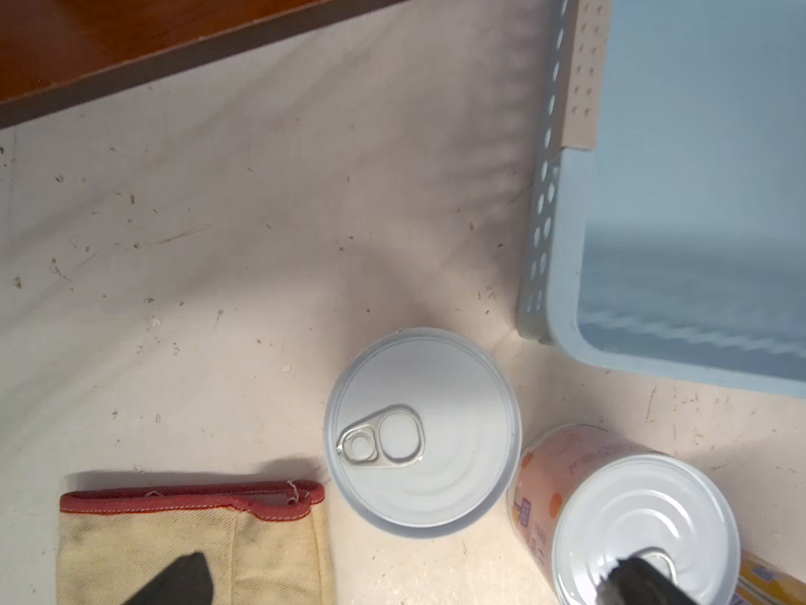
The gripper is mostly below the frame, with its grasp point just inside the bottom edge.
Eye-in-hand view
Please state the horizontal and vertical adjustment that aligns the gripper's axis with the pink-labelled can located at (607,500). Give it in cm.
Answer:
Move the gripper 7.5 cm right and 3.6 cm down.
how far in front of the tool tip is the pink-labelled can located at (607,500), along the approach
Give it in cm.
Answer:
5.7 cm along the approach axis.
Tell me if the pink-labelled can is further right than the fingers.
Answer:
yes
